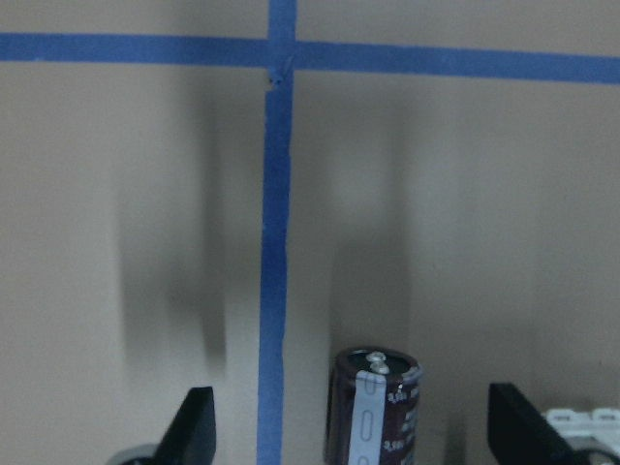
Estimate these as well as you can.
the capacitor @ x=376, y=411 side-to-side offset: Right: 8 mm.
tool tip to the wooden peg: Not in frame.
